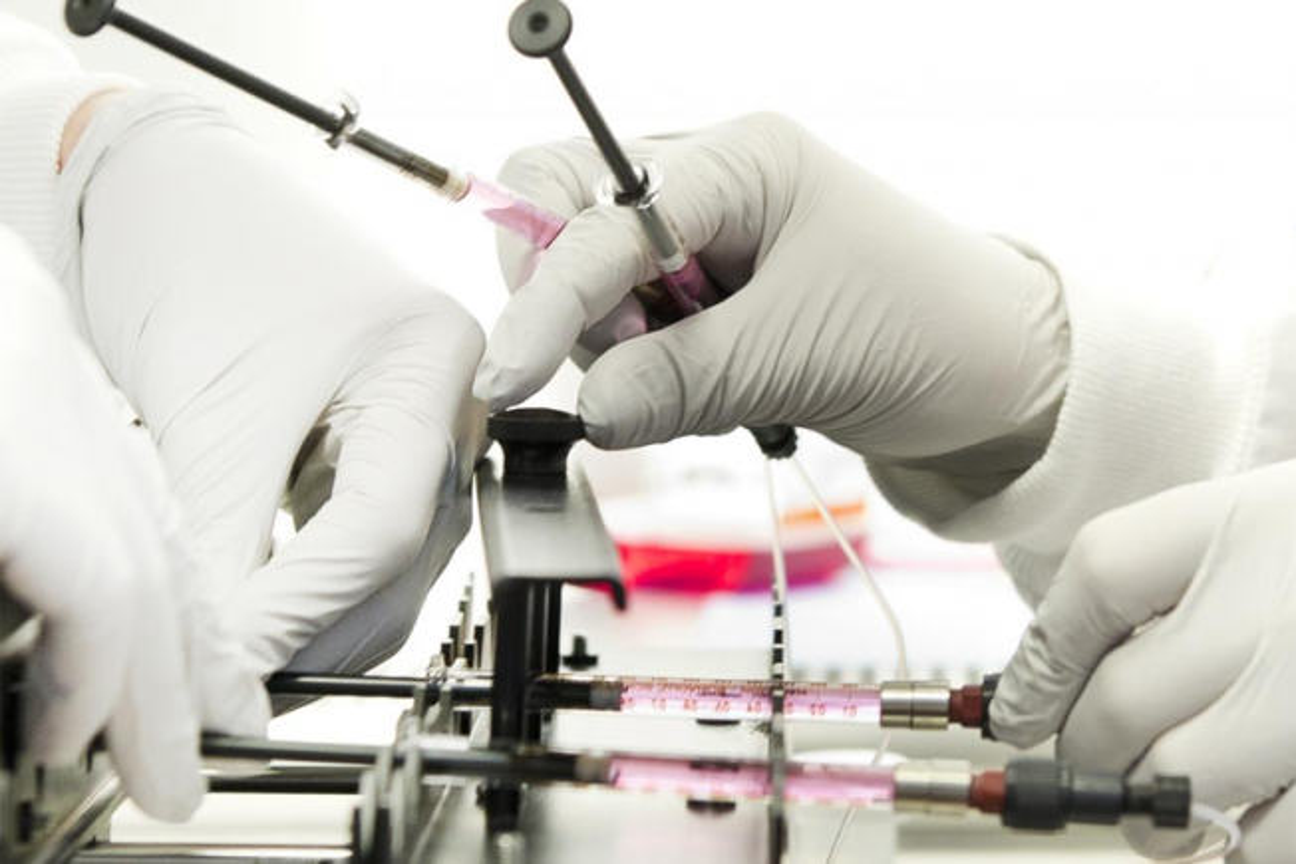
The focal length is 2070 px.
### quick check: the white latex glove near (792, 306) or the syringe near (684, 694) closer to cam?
The syringe

